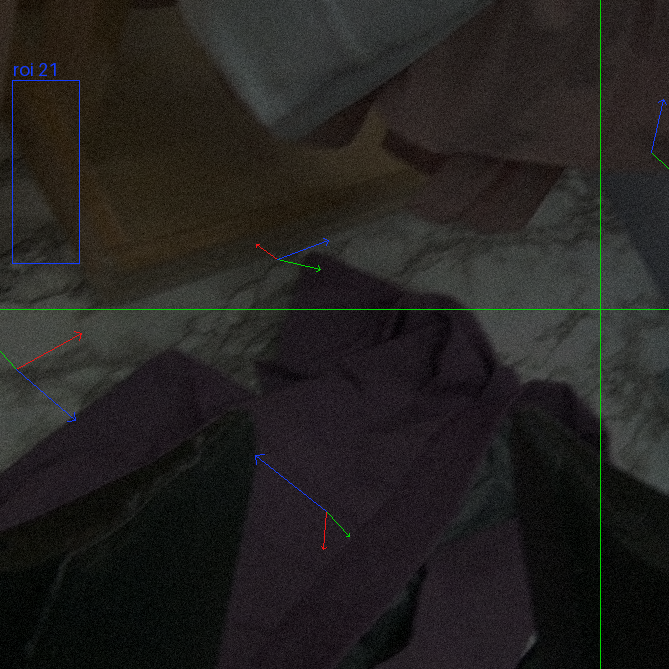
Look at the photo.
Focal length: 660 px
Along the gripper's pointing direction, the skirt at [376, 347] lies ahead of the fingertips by 23 centimeters.
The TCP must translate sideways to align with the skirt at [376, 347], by 2 centimeters left.
